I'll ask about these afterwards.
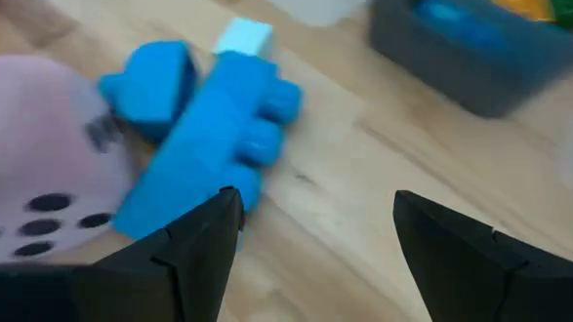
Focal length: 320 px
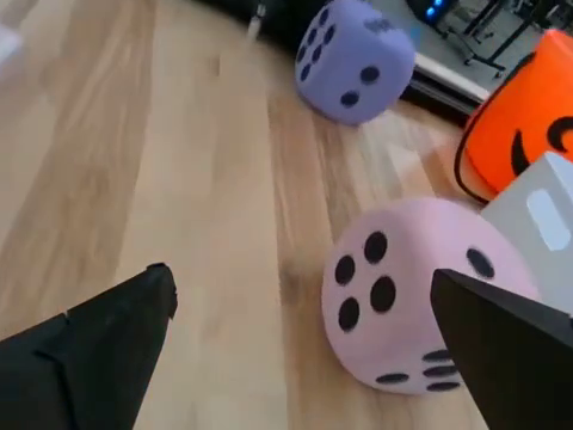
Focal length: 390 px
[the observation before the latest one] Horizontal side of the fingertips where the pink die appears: left
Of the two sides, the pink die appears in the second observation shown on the right.
